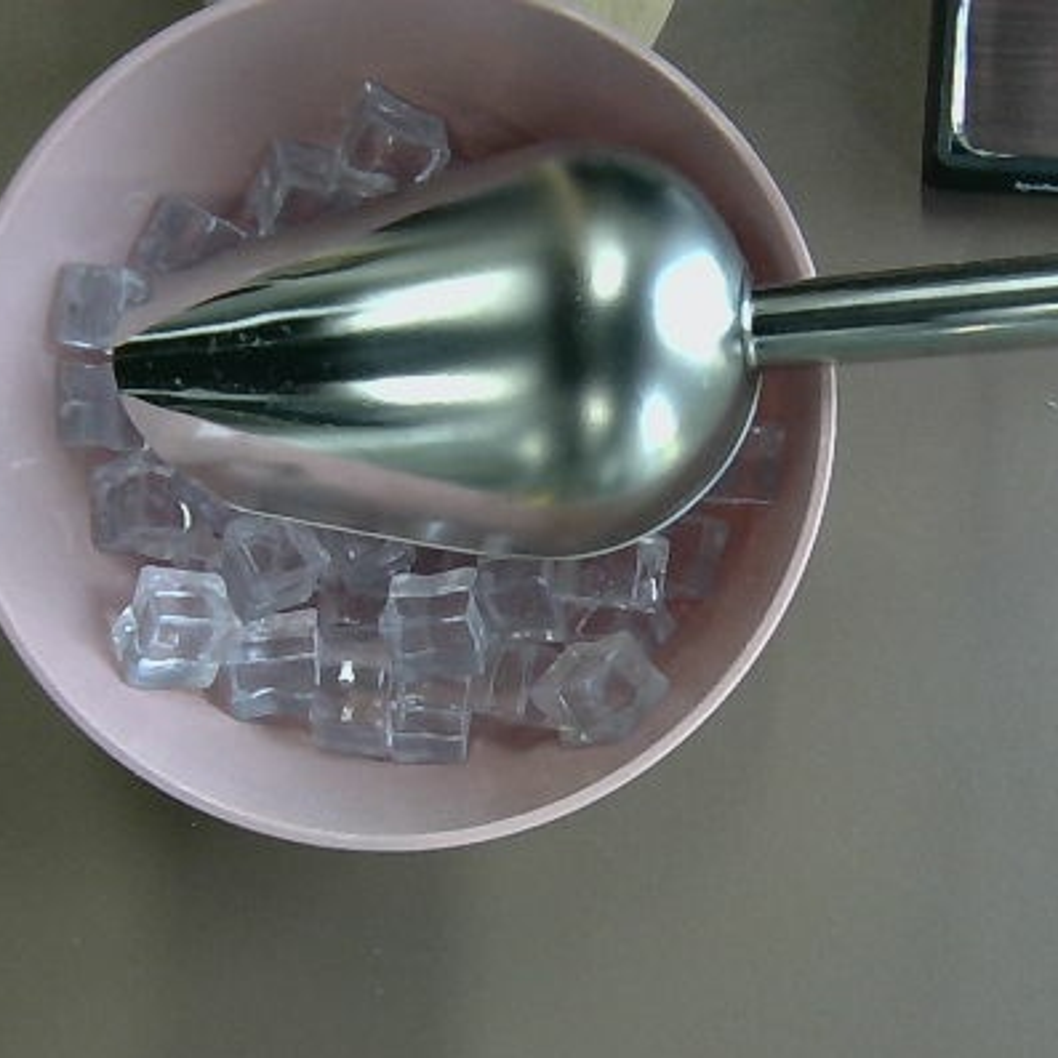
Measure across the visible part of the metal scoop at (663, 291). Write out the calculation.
Real span ≈ 7.2 cm
Endpoints: (615, 153), (725, 464)
Span in pixels = √((725 - 615)² + (464 - 153)²) = 330 px
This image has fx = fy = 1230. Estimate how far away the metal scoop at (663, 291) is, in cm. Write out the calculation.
Depth = focal length × real span / span in pixels = 1230 × 7.2 / 330 = 26.8 cm
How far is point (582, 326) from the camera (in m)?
0.26
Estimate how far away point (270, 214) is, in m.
0.32
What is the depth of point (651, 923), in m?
0.37
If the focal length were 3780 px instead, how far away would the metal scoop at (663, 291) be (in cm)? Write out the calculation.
Depth = focal length × real span / span in pixels = 3780 × 7.2 / 330 = 82.5 cm
